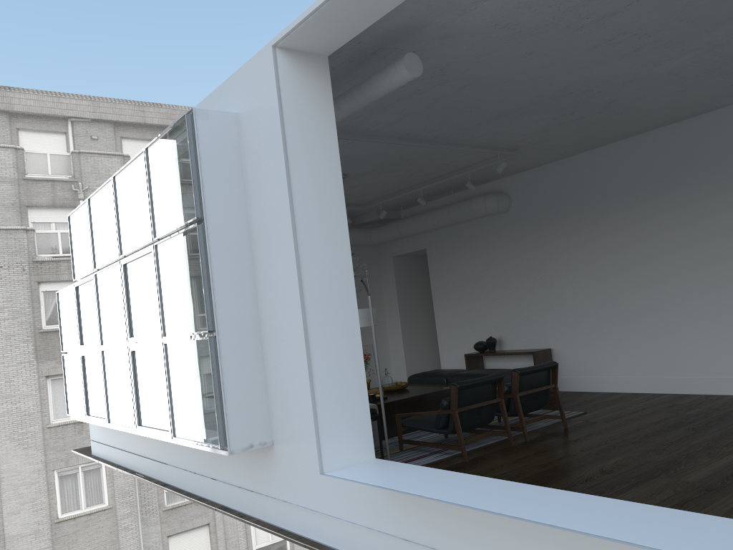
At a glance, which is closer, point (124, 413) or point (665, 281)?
point (665, 281)

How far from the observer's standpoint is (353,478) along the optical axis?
3092mm

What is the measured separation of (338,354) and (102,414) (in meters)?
22.3

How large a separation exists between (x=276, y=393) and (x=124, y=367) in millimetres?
19938

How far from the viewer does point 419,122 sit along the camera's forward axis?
6323 mm

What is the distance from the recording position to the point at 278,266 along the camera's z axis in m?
4.22

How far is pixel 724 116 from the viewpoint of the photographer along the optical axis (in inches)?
280

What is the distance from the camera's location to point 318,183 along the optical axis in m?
3.48

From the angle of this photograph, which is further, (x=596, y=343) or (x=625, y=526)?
(x=596, y=343)

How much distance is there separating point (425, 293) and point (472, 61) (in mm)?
7623

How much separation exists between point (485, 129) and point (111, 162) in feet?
36.5

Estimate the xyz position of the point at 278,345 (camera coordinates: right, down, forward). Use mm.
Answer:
(-590, 475, 4273)

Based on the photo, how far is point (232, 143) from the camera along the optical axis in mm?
4507

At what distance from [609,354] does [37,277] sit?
11785mm

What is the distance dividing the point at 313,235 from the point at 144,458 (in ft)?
14.5

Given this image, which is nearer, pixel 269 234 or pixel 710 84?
pixel 269 234

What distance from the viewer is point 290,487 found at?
13.9 ft

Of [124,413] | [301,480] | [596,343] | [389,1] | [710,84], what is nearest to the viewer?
[389,1]

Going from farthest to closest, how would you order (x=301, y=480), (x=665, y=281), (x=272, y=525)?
(x=665, y=281) > (x=272, y=525) > (x=301, y=480)

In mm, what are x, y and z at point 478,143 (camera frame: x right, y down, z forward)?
(1310, -1536, 7421)

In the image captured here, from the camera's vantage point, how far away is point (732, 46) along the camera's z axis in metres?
5.26

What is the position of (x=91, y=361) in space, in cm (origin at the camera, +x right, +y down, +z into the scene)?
(-1011, 317, 2332)

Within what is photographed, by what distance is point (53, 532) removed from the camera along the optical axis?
1343cm
